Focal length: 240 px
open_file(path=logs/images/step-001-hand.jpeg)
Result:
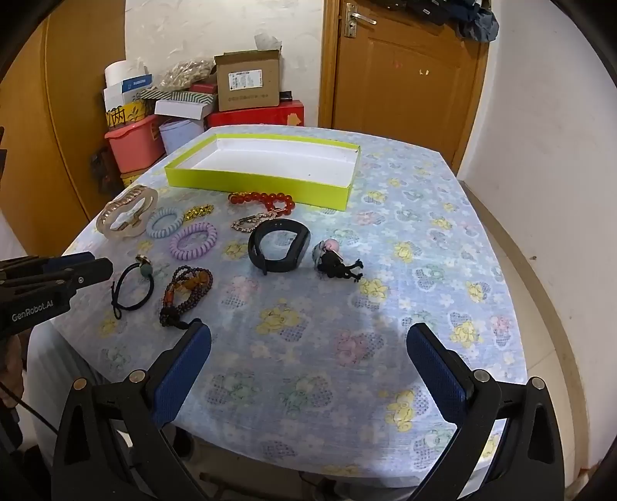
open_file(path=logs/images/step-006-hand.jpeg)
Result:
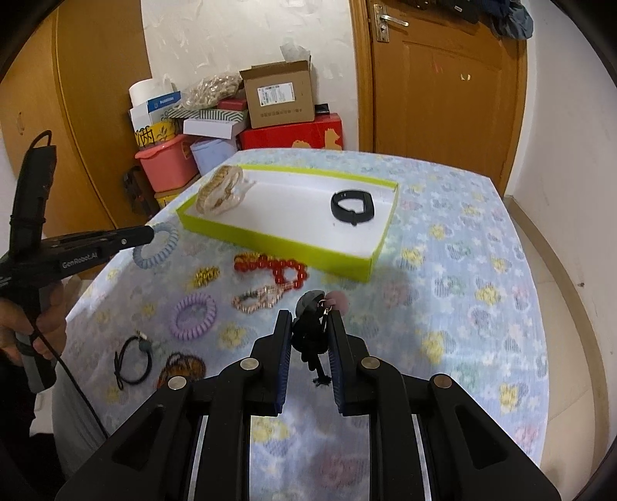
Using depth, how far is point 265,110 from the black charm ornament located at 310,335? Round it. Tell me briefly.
Somewhere around 90 centimeters.
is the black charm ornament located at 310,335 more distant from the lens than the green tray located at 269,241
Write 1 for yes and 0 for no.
0
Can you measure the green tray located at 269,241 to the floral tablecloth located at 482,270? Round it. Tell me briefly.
I'd say 24 centimeters.
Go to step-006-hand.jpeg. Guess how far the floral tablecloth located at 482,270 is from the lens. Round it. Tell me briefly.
Maybe 21 centimeters.
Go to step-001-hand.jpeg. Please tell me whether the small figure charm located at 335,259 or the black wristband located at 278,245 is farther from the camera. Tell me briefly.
The black wristband lies farther out.
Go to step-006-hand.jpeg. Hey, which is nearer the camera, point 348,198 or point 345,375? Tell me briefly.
Point 345,375.
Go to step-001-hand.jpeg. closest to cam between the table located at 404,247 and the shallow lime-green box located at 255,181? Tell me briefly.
I'd say the table.
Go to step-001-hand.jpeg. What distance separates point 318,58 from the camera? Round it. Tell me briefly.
78 centimeters.
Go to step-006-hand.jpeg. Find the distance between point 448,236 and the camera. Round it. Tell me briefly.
Somewhere near 26 centimeters.
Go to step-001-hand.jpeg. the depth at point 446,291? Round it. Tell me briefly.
Roughly 20 centimeters.
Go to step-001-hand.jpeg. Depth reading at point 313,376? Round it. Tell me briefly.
The camera is 15 centimeters from point 313,376.
